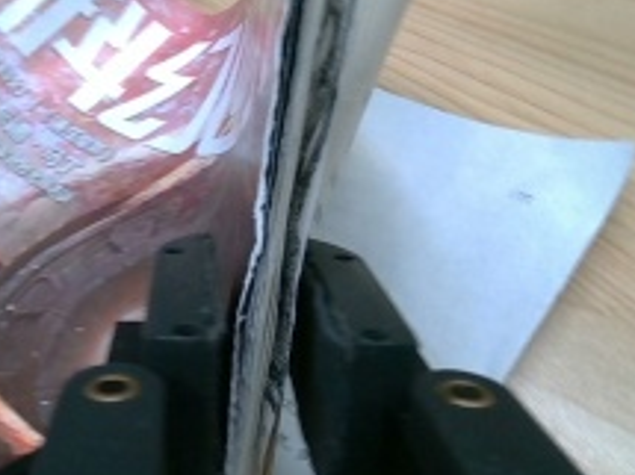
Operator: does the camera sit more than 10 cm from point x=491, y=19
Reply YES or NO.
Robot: YES
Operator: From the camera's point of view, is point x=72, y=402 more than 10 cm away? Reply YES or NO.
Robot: NO
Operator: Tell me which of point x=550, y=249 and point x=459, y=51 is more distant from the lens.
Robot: point x=459, y=51
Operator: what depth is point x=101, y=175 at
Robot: ~17.3 cm
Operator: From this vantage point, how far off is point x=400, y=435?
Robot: ~7.2 cm
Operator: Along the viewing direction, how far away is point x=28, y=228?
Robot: ~16.3 cm
